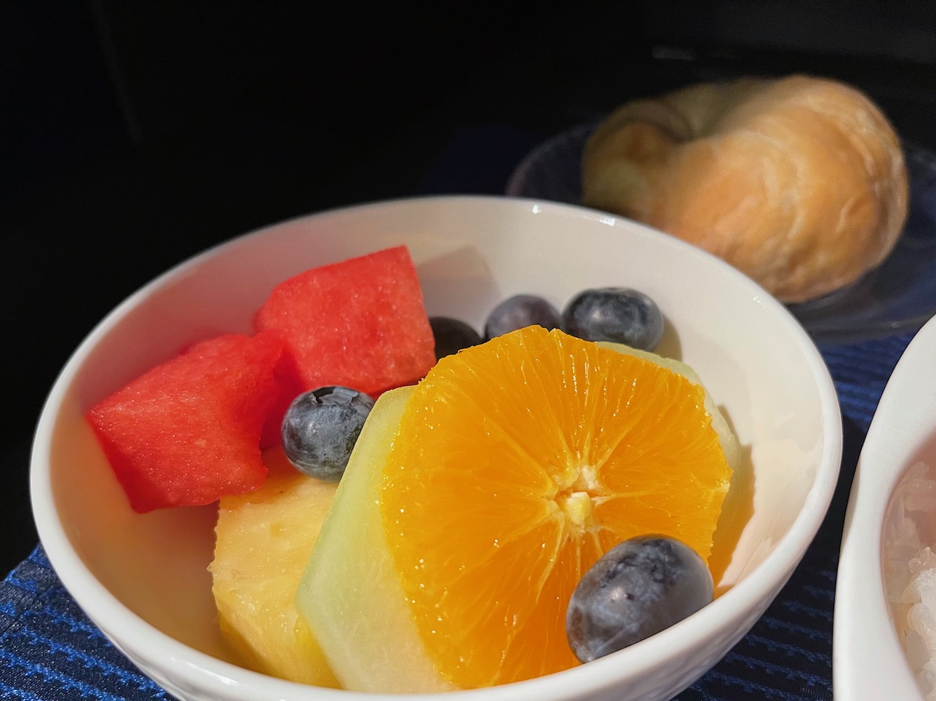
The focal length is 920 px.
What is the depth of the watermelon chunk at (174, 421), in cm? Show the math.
Opposite edges: (89, 410), (272, 410)
Real span ≈ 2.9 cm
Span in pixels = 272 - 89 = 183 px
Distance = focal length * real span / span in pixels = 920 * 2.9 / 183 = 14.6 cm
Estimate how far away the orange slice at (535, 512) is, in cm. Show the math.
Opposite edges: (535, 326), (535, 677)
Real span ≈ 4.7 cm
Span in pixels = 677 - 326 = 351 px
Distance = focal length * real span / span in pixels = 920 * 4.7 / 351 = 12.3 cm
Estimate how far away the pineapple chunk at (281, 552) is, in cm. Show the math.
Opposite edges: (278, 446), (283, 679)
Real span ≈ 3.3 cm
Span in pixels = sqrt((283 - 278)^2 + (679 - 446)^2) = 233 px
Distance = focal length * real span / span in pixels = 920 * 3.3 / 233 = 13.0 cm
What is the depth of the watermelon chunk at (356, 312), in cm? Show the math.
Opposite edges: (257, 330), (420, 287)
Real span ≈ 2.9 cm
Span in pixels = sqrt((420 - 257)^2 + (330 - 287)^2) = 169 px
Distance = focal length * real span / span in pixels = 920 * 2.9 / 169 = 15.8 cm
